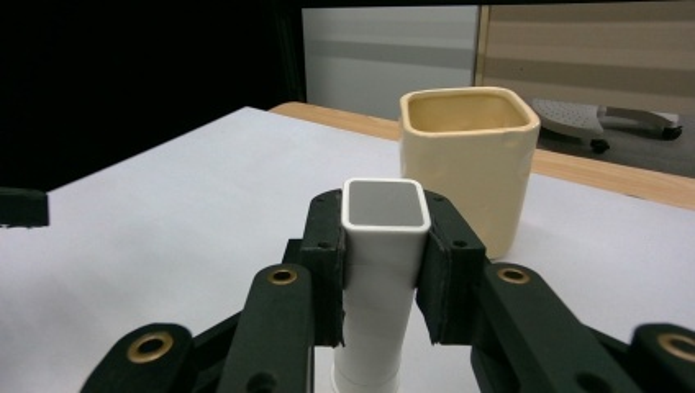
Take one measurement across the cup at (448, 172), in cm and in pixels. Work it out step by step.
Actual span ≈ 7.7 cm
Opposite edges: (402, 172), (528, 172)
Span in the image = 528 - 402 = 126 px
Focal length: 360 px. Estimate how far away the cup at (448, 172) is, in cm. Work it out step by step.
Distance from the camera = focal length * actual span / span in the image = 360 * 7.7 / 126 = 22.0 cm
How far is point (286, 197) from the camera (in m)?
0.370
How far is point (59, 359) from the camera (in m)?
0.235
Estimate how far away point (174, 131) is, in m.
1.240
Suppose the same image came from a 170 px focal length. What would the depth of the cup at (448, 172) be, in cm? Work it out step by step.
Distance from the camera = focal length * actual span / span in the image = 170 * 7.7 / 126 = 10.4 cm
